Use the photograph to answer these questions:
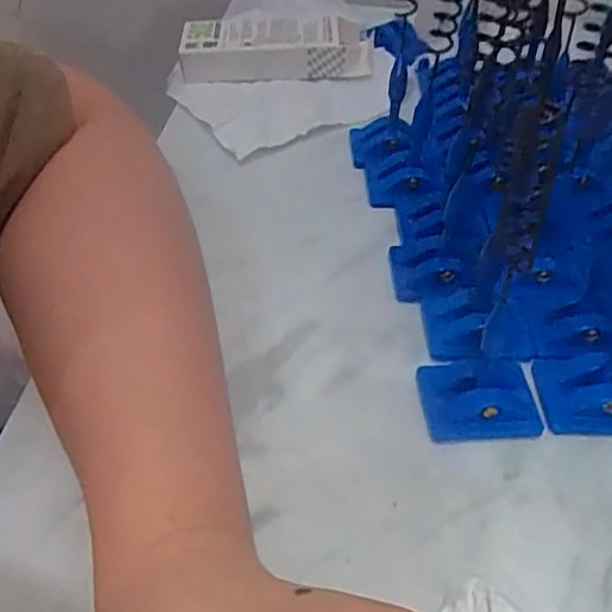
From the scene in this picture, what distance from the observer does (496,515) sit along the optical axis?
0.837 ft

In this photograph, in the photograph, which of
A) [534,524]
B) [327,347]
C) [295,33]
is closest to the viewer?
[534,524]

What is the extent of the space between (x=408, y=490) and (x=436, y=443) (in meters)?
0.024

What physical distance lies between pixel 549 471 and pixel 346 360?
91mm

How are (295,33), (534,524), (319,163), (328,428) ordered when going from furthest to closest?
(295,33) > (319,163) > (328,428) > (534,524)

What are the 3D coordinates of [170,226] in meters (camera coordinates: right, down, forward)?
(-0.056, -0.033, 0.284)

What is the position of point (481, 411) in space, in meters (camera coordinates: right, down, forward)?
(0.068, 0.041, 0.272)

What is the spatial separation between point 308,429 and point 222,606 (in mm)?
118

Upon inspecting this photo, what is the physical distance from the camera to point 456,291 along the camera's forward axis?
31.3 centimetres

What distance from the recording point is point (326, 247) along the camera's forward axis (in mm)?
354

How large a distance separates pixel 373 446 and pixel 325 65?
0.273 m

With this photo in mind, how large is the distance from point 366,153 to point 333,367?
151 millimetres

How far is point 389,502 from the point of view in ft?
0.840

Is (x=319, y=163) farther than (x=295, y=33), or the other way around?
(x=295, y=33)

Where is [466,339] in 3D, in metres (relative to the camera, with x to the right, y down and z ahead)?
(0.068, 0.014, 0.296)

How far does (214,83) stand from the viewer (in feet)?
1.481

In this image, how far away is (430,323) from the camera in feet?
1.022

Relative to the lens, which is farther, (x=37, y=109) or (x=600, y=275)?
(x=600, y=275)

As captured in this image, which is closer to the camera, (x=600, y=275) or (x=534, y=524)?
(x=534, y=524)

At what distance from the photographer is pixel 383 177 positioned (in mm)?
381

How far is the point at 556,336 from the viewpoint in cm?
30.3

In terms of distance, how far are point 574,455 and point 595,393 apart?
2.5 cm

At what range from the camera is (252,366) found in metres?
0.299
